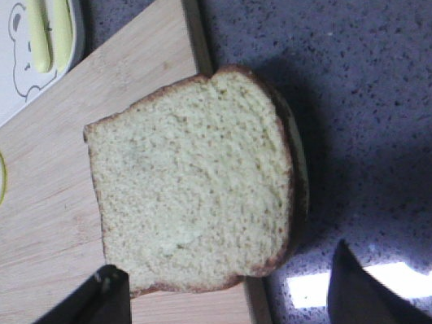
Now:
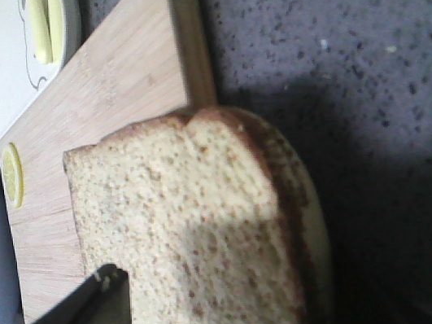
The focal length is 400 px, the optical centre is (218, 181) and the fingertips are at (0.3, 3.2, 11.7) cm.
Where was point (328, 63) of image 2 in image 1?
[293, 46]
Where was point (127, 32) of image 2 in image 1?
[144, 35]
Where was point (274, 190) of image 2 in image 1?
[273, 104]
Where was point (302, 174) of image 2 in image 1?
[284, 101]
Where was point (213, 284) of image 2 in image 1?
[229, 177]
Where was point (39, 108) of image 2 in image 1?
[37, 108]
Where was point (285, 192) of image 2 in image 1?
[278, 106]
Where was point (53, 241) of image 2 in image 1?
[43, 224]
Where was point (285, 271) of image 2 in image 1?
[280, 151]
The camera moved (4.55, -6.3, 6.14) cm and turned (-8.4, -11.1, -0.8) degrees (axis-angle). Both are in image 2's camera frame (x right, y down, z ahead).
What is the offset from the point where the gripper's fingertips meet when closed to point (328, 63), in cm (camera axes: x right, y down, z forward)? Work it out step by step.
Match in image 1: (293, 46)
Lens distortion: small
Corrected for the turn = (293, 46) rotated by (8.4, 11.1, 0.8) degrees = (388, -32)
Disparity in y = -32 - 63 = -95 px
Pixels from centre = -32 - 181 = -213 px
Depth = (focal length × move down - pixels from centre × move ahead) / disparity = (400 × (-6.3) - (-213) × 6.14) / (-95) = (-2520 - (-1307.82)) / (-95) = -1212.18 / (-95) = 12.8 cm
Right of the camera = (x - centre x) × depth / focal length = (328 - 218) × 12.8 / 400 = 3.5 cm
Down from the camera = (y - centre y) × depth / focal length = (63 - 181) × 12.8 / 400 = -3.8 cm
From the fingertips = (right, down, depth) - fingertips = (3.5, -3.8, 12.8) - (0.3, 3.2, 11.7) = (3.2, -7.0, 1.1) cm
Between the fingers? no
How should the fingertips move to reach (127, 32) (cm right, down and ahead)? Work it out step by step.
Match in image 1: (144, 35)
Lens distortion: small
Corrected for the turn = (144, 35) rotated by (8.4, 11.1, 0.8) degrees = (223, -33)
Disparity in x = 223 - 127 = 96 px
Pixels from centre = 223 - 218 = 5 px
Depth = (focal length × move right - pixels from centre × move ahead) / disparity = (400 × 4.55 - 5 × 6.14) / 96 = (1820 - 30.7) / 96 = 1789.3 / 96 = 18.6 cm
Right of the camera = (x - centre x) × depth / focal length = (127 - 218) × 18.6 / 400 = -4.2 cm
Down from the camera = (y - centre y) × depth / focal length = (32 - 181) × 18.6 / 400 = -6.9 cm
From the fingertips = (right, down, depth) - fingertips = (-4.2, -6.9, 18.6) - (0.3, 3.2, 11.7) = (-4.5, -10.1, 6.9) cm
Between the fingers? no
